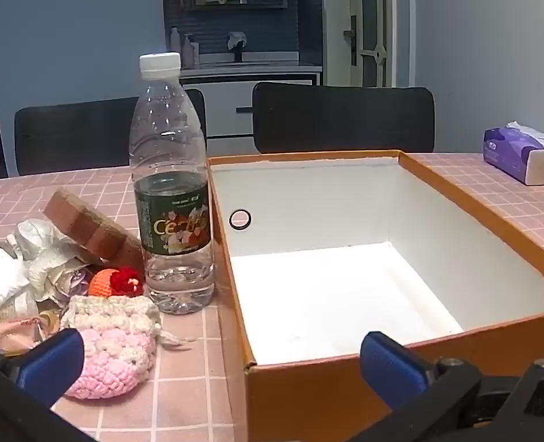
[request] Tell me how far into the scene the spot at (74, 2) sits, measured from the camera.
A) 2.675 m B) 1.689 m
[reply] B
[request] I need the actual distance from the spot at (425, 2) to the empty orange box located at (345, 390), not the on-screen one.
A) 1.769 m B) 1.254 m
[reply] B
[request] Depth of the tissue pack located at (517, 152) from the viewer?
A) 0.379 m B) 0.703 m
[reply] B
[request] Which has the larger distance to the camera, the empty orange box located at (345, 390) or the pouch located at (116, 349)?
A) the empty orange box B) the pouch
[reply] B
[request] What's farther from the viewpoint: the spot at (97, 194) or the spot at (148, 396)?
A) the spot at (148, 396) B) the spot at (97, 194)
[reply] B
